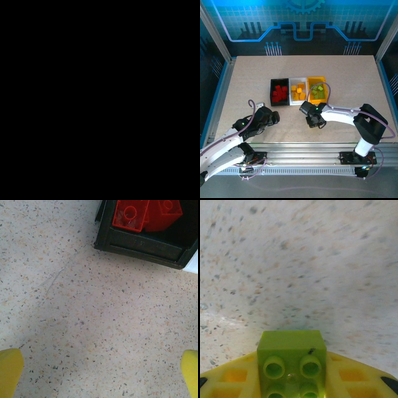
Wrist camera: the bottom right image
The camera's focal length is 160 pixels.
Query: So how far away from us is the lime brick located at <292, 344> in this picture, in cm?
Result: Estimated at 8 centimetres.
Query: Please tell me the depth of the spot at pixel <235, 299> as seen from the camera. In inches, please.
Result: 4 inches, roughly.
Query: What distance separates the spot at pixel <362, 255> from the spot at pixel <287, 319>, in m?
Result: Roughly 0.06 metres in a straight line.
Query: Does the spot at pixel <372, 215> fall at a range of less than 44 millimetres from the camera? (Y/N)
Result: N
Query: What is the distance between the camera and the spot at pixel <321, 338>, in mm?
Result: Estimated at 84 millimetres.
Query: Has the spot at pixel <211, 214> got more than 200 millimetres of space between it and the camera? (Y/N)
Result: N
